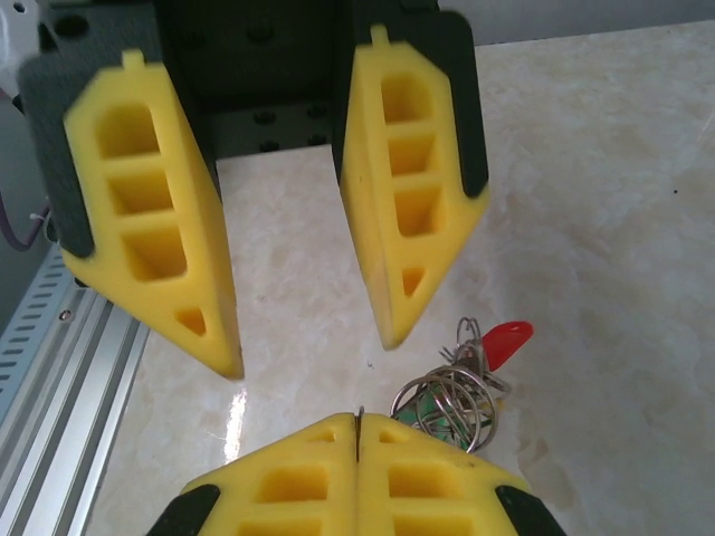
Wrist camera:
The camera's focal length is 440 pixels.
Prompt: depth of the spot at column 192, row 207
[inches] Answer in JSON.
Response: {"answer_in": 3}

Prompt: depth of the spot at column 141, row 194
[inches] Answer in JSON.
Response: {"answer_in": 3}

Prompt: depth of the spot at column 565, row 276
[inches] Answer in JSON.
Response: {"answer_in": 13}

